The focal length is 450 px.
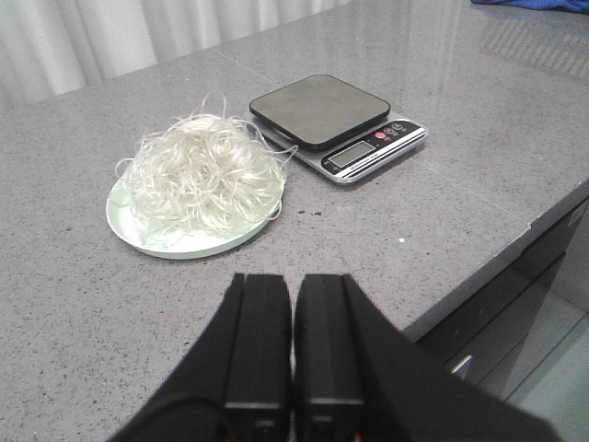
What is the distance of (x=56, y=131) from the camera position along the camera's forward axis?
0.633 m

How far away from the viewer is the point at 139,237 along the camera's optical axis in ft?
1.432

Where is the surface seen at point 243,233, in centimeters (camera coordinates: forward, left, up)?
(42.5, 4.9, -3.1)

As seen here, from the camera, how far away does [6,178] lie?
0.551 m

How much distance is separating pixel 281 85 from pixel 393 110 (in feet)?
0.611

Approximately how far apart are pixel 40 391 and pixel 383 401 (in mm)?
351

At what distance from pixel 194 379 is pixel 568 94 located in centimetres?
69.5

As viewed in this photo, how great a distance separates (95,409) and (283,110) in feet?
1.228

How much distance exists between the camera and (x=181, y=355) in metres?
0.350

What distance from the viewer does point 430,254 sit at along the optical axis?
413 millimetres

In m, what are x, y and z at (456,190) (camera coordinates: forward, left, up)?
(0.480, -0.170, 0.011)

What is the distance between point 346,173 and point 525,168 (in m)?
0.201

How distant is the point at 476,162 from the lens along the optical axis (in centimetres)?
51.7

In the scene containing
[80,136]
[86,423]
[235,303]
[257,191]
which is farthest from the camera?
[80,136]

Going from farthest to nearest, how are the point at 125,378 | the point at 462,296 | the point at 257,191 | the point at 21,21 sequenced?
the point at 21,21, the point at 257,191, the point at 462,296, the point at 125,378

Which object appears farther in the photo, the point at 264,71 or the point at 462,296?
the point at 264,71

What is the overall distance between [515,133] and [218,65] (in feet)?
1.580

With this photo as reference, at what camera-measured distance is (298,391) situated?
0.269 ft

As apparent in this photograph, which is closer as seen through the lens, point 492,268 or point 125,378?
point 125,378

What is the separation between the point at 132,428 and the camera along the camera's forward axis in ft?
0.209

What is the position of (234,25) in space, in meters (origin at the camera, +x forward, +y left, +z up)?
(0.871, 0.117, 0.336)

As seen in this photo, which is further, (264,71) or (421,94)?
(264,71)

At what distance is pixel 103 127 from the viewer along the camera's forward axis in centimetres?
63.3
